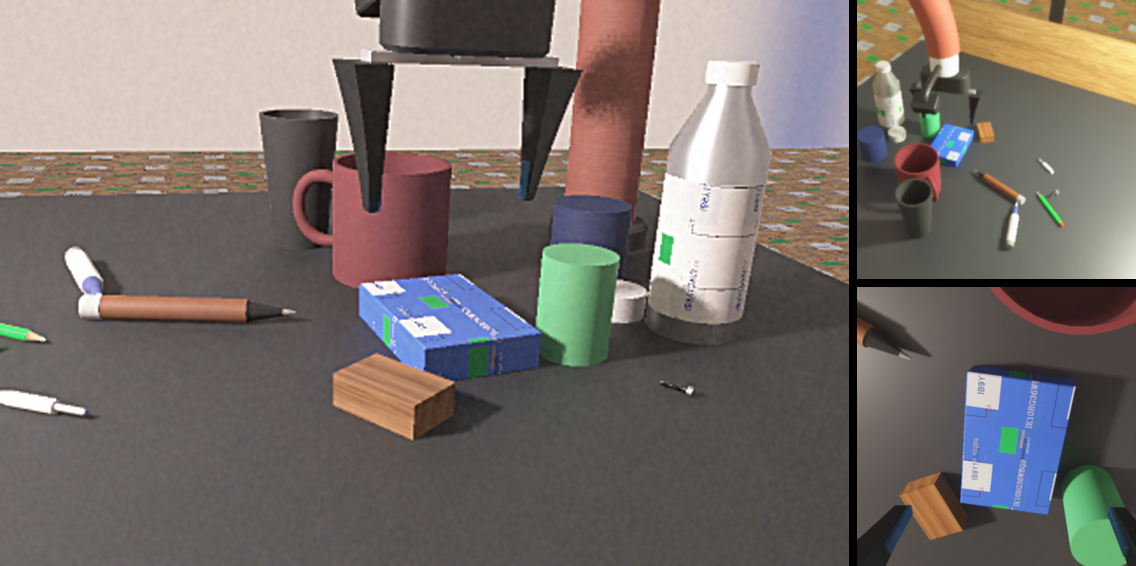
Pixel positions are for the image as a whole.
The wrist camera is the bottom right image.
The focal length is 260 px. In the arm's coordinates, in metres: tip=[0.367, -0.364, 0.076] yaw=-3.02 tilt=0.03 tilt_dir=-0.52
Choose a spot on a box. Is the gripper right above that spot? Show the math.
Box: at (1013, 437)
Spot straight below the gripper: (1016, 449)
Error right in the image: about -0.002 m
Error up in the image: about 0.010 m
Image right, in the arm's axes = (cos(yaw), sin(yaw)) = (cos(-3.02), sin(-3.02)) = (-0.993, -0.121)
Image up, in the arm's axes = (-sin(yaw), cos(yaw)) = (0.121, -0.993)
Move = error right * image right + error up * image up = -0.002 * (-0.993, -0.121) + 0.010 * (0.121, -0.993) = (0.003, -0.010) m
New position = tip + move = (0.367, -0.364) + (0.003, -0.010) = (0.370, -0.374) m
Length of the move = sqrt(0.003^2 + (-0.010)^2) = 0.010 m
Lined up (within 0.02 m)? 0.010 < 0.02, so yes
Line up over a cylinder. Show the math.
Cylinder: at (1092, 517)
Spot straight below the gripper: (1016, 449)
Error right in the image: about 0.052 m
Error up in the image: about -0.030 m
Image right, in the arm's axes = (cos(yaw), sin(yaw)) = (cos(-3.02), sin(-3.02)) = (-0.993, -0.121)
Image up, in the arm's axes = (-sin(yaw), cos(yaw)) = (0.121, -0.993)
Move = error right * image right + error up * image up = 0.052 * (-0.993, -0.121) + (-0.030) * (0.121, -0.993) = (-0.055, 0.023) m
New position = tip + move = (0.367, -0.364) + (-0.055, 0.023) = (0.312, -0.341) m
Length of the move = sqrt((-0.055)^2 + 0.023^2) = 0.060 m
Already lined up (within 0.02 m)? 0.060 >= 0.02, so no
